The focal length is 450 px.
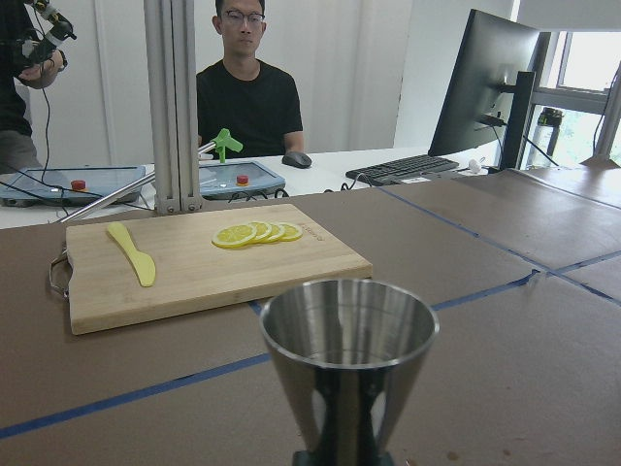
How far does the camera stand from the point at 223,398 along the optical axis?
0.35 m

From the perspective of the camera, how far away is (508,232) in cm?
72.9

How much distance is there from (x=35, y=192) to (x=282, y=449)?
906 mm

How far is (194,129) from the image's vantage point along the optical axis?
2.181 feet

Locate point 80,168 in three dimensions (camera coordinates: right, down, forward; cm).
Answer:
(-58.7, -17.0, 114.6)

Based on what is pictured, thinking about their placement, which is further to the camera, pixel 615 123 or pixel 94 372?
pixel 615 123

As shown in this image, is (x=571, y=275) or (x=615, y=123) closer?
(x=571, y=275)

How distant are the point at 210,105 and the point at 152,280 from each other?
137.4 cm

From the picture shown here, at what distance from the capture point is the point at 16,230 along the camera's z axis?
2.016 ft

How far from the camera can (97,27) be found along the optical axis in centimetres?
218.4

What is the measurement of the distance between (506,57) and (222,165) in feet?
2.60

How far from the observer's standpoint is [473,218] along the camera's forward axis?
0.78 meters

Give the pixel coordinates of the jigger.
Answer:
[348, 360]

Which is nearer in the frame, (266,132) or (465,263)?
(465,263)

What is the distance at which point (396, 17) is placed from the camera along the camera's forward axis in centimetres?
232.4

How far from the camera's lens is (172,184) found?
2.222 feet

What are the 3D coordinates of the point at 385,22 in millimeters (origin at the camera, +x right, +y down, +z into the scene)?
(394, -1123, 2381)

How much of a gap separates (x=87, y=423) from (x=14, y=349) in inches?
4.94
